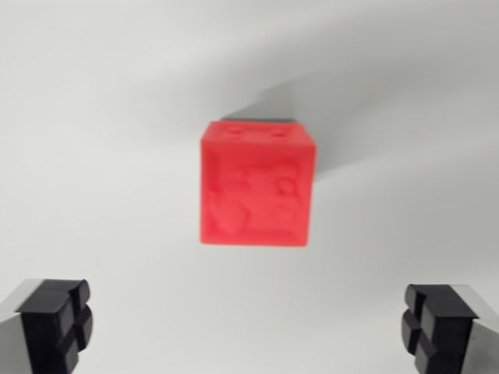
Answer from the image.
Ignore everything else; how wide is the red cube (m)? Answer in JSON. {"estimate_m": 0.053}
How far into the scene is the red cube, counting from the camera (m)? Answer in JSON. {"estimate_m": 0.189}
